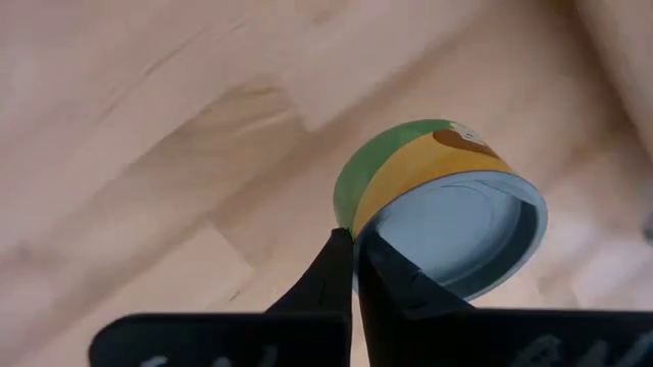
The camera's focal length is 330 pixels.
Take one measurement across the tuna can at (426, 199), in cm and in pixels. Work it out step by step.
True span ~ 7.1 cm
Opposite edges: (365, 144), (510, 274)
Span in the image = sqrt((510 - 365)**2 + (274 - 144)**2) = 195 px
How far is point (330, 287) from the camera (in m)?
0.067
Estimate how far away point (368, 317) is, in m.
0.083
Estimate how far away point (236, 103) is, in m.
0.179
